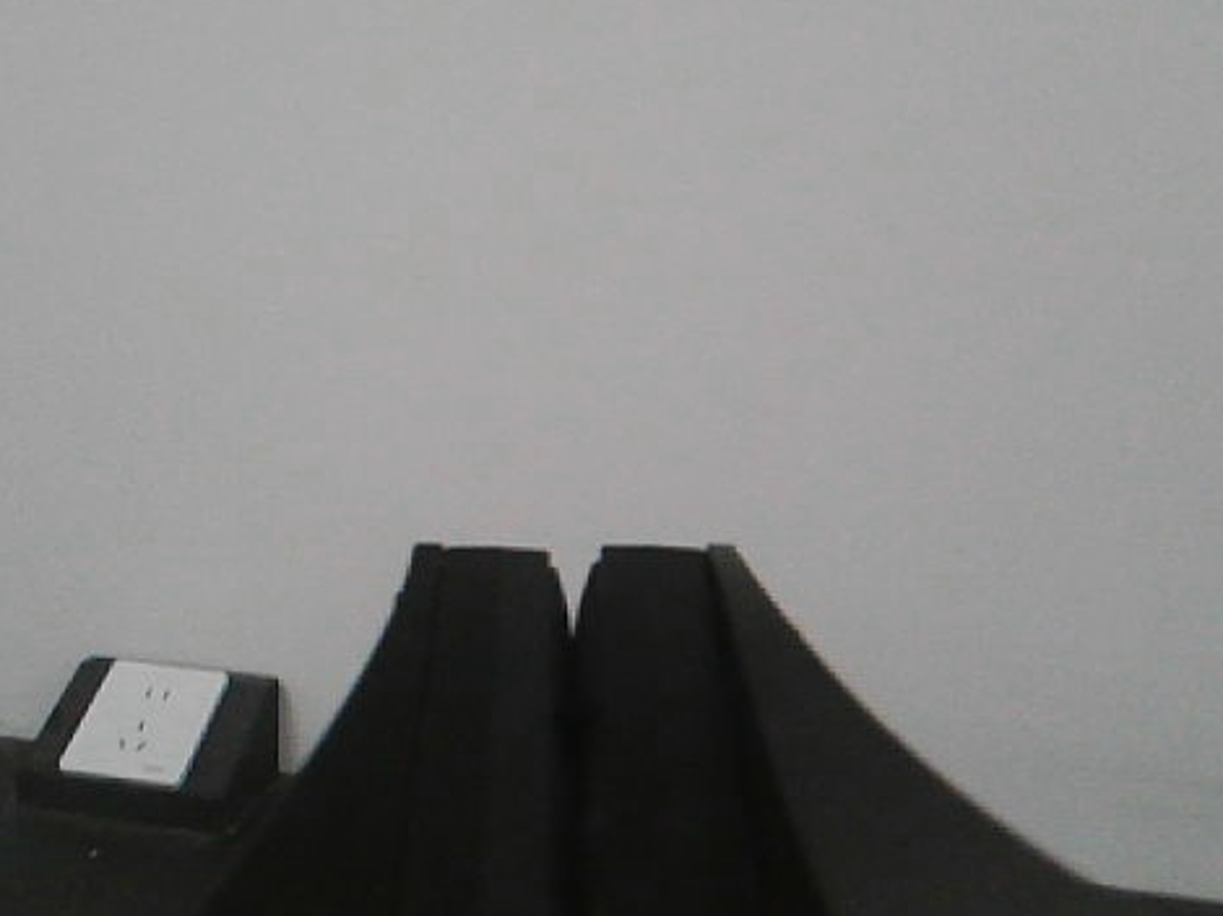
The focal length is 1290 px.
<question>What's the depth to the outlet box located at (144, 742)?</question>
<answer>About 85.8 centimetres</answer>
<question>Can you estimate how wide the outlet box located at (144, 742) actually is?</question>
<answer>About 10.9 centimetres</answer>
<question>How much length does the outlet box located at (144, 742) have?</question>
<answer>About 15.7 centimetres</answer>
